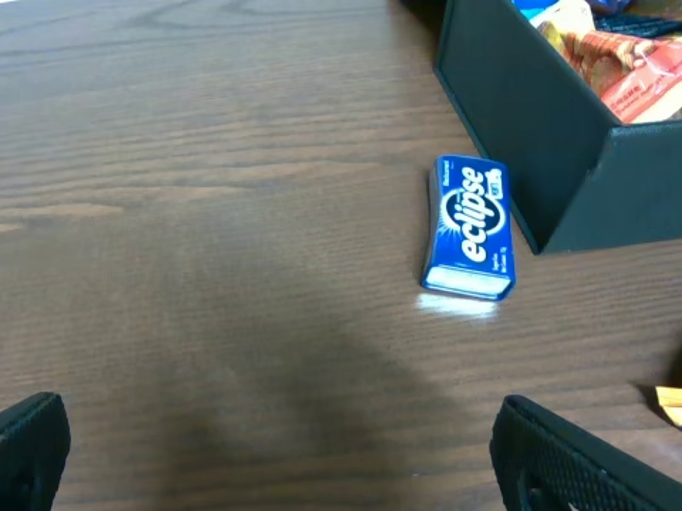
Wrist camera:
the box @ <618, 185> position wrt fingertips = right by 0.148 m, up by 0.013 m, forward by 0.121 m
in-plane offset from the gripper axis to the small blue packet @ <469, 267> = right by 0.088 m, down by 0.025 m
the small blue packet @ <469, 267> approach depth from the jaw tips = 0.116 m
